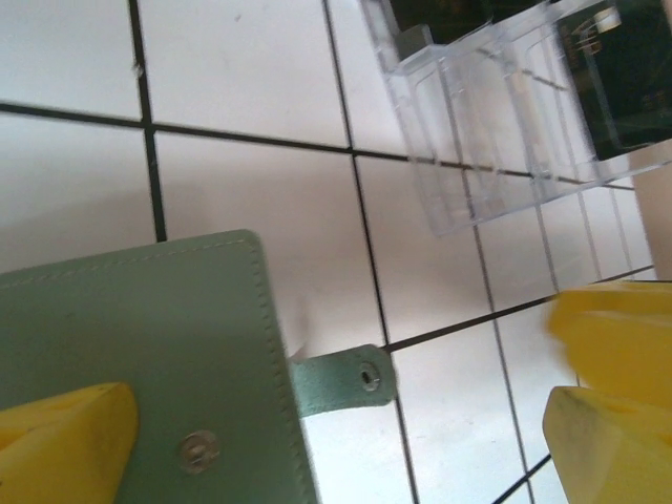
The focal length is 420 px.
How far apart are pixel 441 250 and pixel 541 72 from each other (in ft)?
0.88

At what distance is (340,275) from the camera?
192mm

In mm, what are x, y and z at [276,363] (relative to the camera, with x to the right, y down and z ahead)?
(-16, 31, 119)

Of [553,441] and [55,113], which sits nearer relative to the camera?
[553,441]

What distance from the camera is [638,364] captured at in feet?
0.32

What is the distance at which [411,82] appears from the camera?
10.07 inches

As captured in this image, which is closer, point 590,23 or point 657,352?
point 657,352

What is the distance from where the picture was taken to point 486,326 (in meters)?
0.26

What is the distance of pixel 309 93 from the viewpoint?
0.20 metres

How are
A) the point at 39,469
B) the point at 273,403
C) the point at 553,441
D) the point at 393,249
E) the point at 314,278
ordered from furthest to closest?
the point at 393,249
the point at 314,278
the point at 273,403
the point at 553,441
the point at 39,469

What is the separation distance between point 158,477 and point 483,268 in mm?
222

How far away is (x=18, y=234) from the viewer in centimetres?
11.9

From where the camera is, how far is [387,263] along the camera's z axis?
0.700 feet

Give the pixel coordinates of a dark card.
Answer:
[620,74]

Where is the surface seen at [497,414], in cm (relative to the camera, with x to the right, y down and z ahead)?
(9.8, 9.6, 24.7)

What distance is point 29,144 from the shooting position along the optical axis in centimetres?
12.4

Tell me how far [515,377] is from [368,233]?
147 millimetres

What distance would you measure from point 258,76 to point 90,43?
66 mm

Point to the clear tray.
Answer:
(504, 126)
